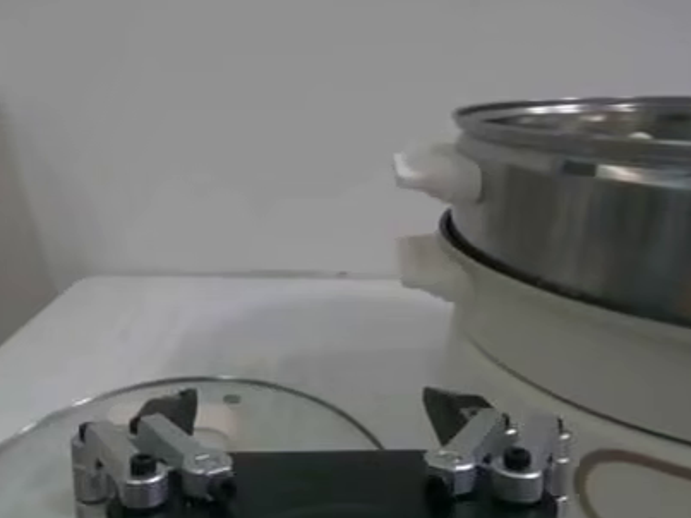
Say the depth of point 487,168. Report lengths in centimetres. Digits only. 30.6
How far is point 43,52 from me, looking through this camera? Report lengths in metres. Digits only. 0.606
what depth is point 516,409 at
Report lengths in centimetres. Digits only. 31.2
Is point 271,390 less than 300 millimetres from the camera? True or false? false
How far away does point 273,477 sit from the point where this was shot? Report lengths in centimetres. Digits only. 15.8
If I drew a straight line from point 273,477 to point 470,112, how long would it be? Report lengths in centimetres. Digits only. 31.1
